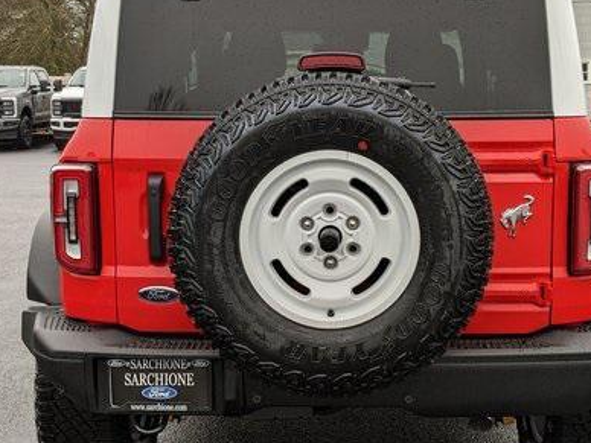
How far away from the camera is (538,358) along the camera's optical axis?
10.0 feet

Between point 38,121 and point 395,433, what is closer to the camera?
point 395,433

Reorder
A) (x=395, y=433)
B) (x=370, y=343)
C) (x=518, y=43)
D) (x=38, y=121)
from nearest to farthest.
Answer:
(x=370, y=343), (x=518, y=43), (x=395, y=433), (x=38, y=121)

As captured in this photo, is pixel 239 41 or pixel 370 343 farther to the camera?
pixel 239 41

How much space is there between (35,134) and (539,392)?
24.7 metres

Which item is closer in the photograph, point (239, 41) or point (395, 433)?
point (239, 41)

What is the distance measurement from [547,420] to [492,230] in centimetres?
111

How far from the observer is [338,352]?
110 inches

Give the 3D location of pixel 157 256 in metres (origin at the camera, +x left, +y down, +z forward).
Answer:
(0.45, 0.11, 3.22)

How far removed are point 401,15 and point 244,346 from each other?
129cm

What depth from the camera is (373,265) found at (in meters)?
2.85

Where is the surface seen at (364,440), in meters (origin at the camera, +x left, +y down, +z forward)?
(-0.31, 0.98, 4.41)

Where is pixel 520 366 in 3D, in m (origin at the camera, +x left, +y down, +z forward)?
(-0.70, 0.45, 3.05)

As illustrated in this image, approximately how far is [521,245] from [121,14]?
154 cm

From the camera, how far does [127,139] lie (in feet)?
10.6

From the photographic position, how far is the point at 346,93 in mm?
2807

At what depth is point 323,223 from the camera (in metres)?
2.84

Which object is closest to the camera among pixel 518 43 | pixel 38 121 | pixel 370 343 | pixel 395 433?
pixel 370 343

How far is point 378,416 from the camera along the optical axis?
4733mm

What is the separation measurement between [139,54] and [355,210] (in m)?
1.01

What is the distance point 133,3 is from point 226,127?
781mm

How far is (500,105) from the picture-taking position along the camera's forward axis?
3.26 metres

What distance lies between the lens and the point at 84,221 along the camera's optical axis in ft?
10.6
